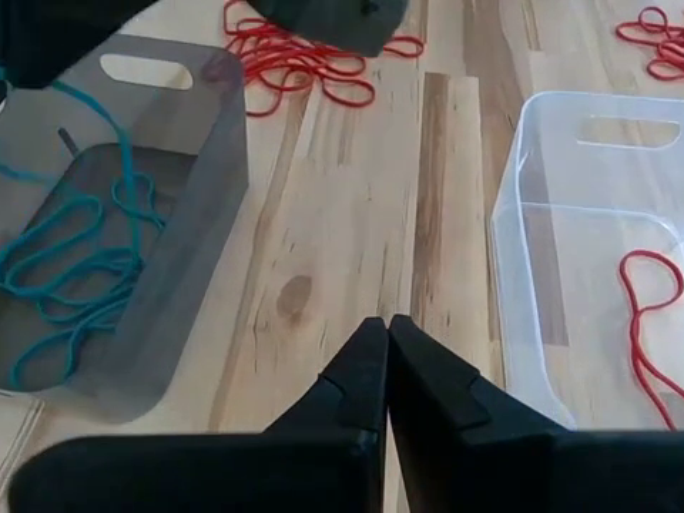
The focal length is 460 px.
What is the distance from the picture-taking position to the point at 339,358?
0.079 metres

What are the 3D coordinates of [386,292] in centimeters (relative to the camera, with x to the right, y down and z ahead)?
(2.6, 2.1, 26.5)

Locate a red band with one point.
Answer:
[651,299]

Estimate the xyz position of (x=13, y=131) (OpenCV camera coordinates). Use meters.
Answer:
(-0.189, -0.072, 0.266)

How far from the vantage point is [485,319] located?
25.7 centimetres

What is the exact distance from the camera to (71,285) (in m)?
0.259

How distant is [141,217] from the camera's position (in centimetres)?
28.6

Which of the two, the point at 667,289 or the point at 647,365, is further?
the point at 667,289

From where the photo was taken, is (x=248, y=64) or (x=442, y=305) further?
(x=248, y=64)

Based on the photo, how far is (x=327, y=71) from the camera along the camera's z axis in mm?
373

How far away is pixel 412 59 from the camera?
15.20 inches

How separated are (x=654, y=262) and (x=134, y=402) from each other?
0.301m

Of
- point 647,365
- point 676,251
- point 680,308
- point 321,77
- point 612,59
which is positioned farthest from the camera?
point 612,59

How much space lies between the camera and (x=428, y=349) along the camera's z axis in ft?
0.274

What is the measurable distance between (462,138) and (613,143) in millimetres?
112

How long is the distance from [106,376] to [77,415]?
0.074 metres

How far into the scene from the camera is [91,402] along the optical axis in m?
0.193

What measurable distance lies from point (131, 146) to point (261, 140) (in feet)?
0.291
